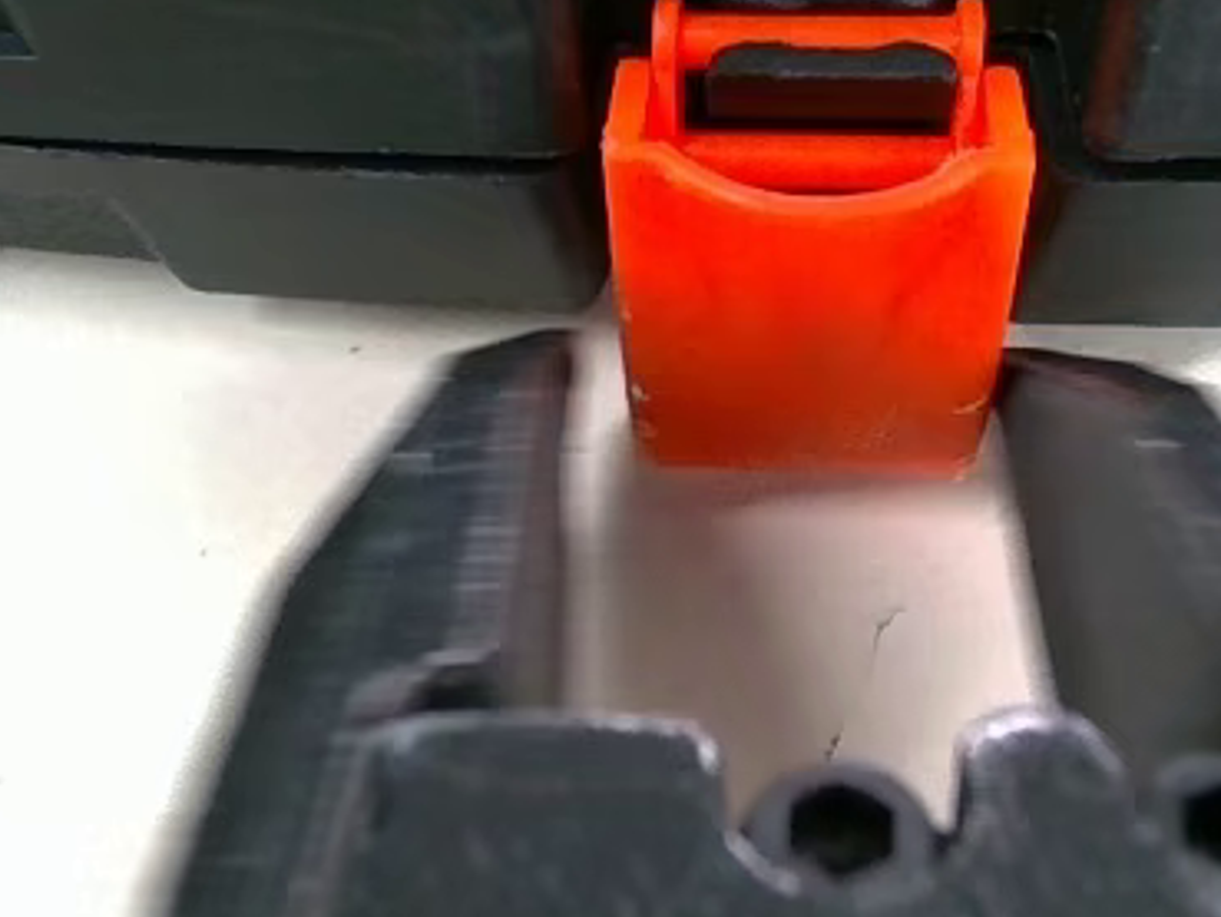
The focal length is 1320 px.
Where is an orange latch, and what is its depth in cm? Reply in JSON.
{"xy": [818, 263], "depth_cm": 8.5}
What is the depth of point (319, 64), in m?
0.082
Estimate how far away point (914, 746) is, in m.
0.101
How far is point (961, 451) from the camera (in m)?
0.104
